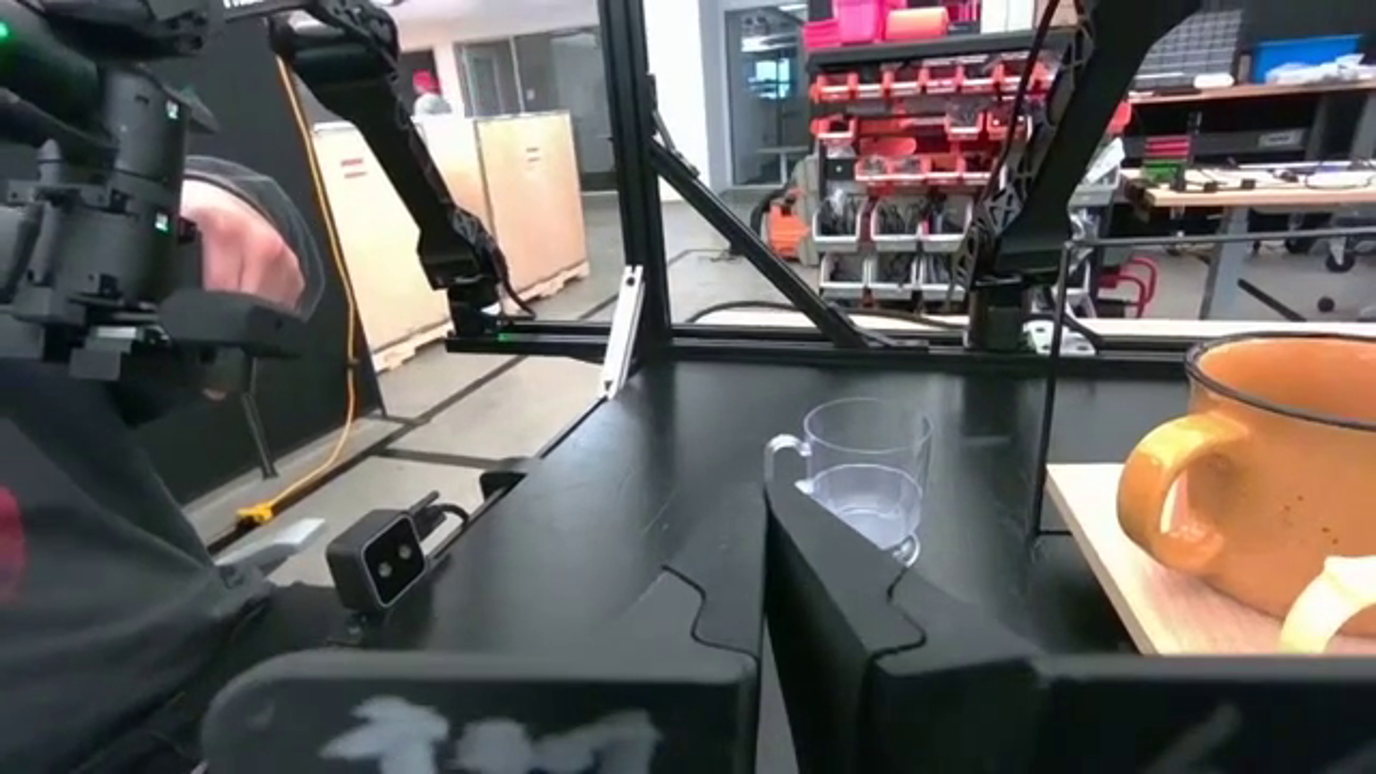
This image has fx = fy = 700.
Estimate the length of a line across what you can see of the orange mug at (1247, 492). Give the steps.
True size ≈ 12.3 cm
Opposite edges: (1247, 334), (1247, 605)
Size in pixels = 605 − 334 = 271 px
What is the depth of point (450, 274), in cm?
80.4
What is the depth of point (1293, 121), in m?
3.190
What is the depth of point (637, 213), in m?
0.719
